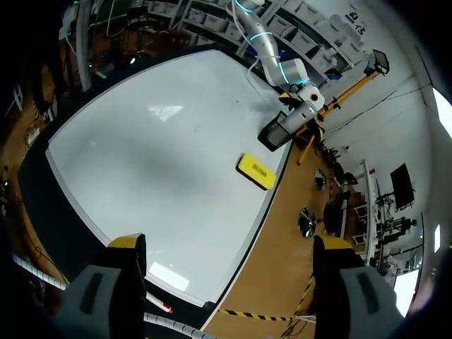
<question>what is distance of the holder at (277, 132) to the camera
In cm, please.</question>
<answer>Its depth is about 41.5 cm.</answer>
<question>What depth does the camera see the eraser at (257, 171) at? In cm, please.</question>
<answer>About 38.0 cm from the camera.</answer>
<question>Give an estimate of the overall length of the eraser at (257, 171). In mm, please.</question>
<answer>About 115 mm.</answer>
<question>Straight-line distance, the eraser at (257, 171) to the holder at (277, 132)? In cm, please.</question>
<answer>Approximately 14.1 cm.</answer>
